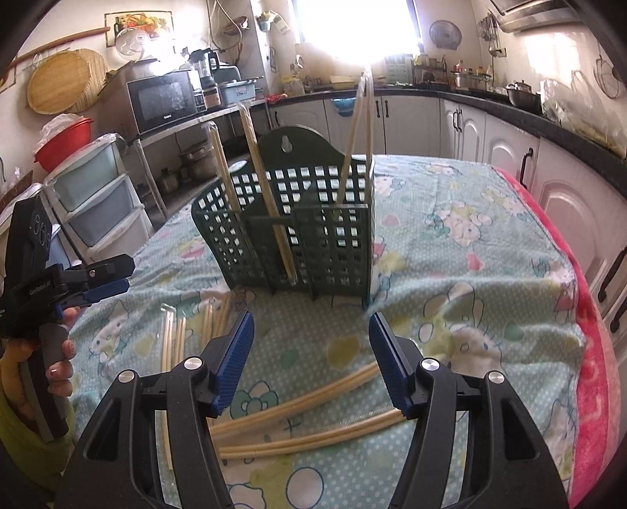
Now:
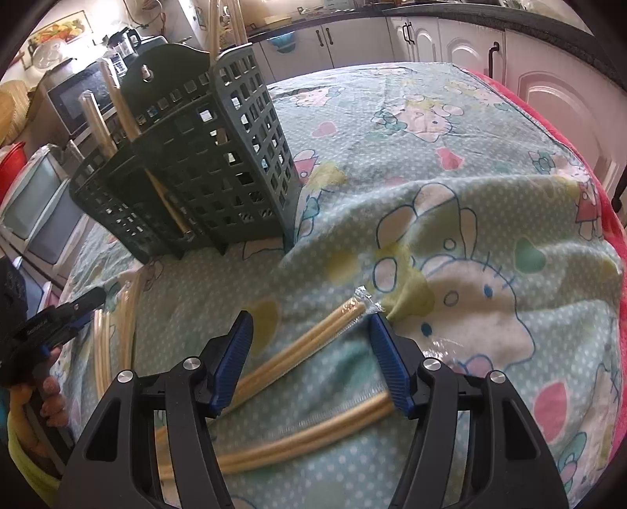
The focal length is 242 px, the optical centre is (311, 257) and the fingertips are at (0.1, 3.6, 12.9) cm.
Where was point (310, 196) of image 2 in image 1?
[383, 275]
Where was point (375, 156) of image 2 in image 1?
[426, 253]
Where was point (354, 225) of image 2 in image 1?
[411, 301]
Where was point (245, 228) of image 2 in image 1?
[340, 287]
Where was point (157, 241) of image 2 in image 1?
[258, 276]
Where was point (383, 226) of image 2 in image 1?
[428, 304]
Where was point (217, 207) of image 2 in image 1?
[328, 269]
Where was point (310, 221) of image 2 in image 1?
[384, 292]
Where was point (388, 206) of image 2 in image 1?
[433, 292]
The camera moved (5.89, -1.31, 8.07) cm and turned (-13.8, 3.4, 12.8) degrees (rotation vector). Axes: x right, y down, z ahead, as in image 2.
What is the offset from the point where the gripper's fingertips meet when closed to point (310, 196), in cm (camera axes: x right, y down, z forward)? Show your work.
Same point in image 1: (383, 275)
Lens distortion: small
Without the rotation = (383, 275) rotated by (13.8, -3.4, -12.8) degrees = (365, 202)
Shift in x = 365 - 310 = 55 px
Pixels from centre = 365 - 311 = 54 px
Depth = (focal length * move right - pixels from centre * move ahead) / shift = (242 * 5.89 - 54 * 8.07) / 55 = (1425.38 - 435.78) / 55 = 989.6 / 55 = 18.0 cm
Right of the camera = (x - centre x) * depth / focal length = (310 - 311) * 18.0 / 242 = -0.1 cm
Down from the camera = (y - centre y) * depth / focal length = (196 - 257) * 18.0 / 242 = -4.5 cm
From the fingertips = (right, down, depth) - fingertips = (-0.1, -4.5, 18.0) - (0.1, 3.6, 12.9) = (-0.2, -8.1, 5.1) cm
Between the fingers? no
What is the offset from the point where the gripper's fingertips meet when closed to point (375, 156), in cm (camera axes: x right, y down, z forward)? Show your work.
Same point in image 1: (426, 253)
Lens distortion: too large to triangulate
Depth by eye: about 18.9 cm
Right of the camera: about 5.5 cm
Down from the camera: about -8.7 cm
From the fingertips = (right, down, depth) - fingertips = (5.5, -8.7, 18.9) - (0.1, 3.6, 12.9) = (5.4, -12.3, 6.0) cm
Between the fingers? no
